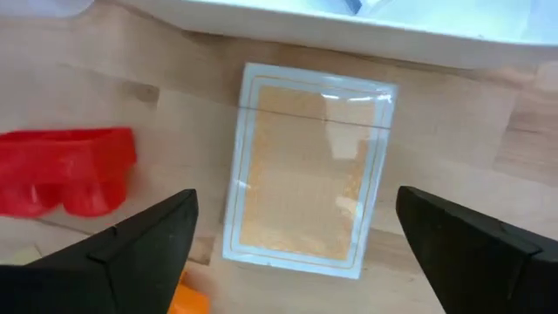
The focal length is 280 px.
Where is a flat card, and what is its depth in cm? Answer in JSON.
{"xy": [304, 170], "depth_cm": 12.8}
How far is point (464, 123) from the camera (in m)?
0.139
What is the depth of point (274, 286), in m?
0.155
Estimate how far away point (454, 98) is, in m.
0.137
